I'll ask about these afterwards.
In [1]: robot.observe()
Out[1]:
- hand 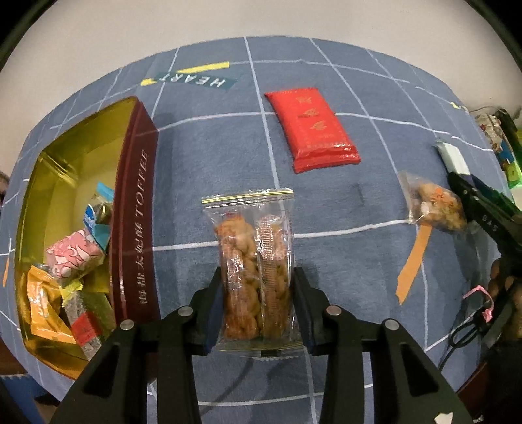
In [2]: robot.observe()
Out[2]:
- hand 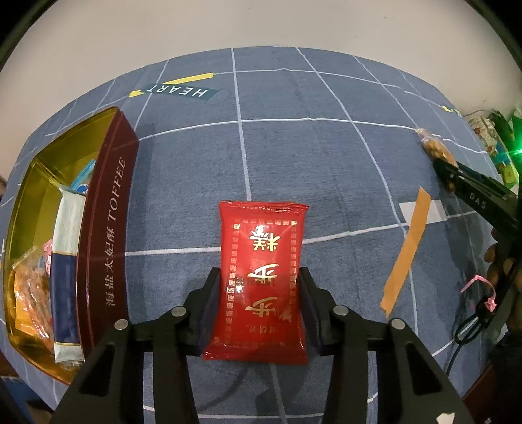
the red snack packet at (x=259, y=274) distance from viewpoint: 0.110 meters.
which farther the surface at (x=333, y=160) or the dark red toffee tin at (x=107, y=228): The surface at (x=333, y=160).
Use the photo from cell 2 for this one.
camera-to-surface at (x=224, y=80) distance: 0.220 meters.
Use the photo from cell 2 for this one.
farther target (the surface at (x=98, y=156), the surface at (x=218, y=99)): The surface at (x=218, y=99).
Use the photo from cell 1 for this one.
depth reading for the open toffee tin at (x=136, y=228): 0.120 meters.
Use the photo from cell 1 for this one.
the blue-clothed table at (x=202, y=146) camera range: 0.167 meters.
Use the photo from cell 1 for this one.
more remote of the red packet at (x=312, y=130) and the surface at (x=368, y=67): The surface at (x=368, y=67).
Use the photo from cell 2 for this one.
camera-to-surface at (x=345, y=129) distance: 0.183 meters.
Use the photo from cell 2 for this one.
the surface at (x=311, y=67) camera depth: 0.241 meters.
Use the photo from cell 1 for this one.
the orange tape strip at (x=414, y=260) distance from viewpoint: 0.133 meters.
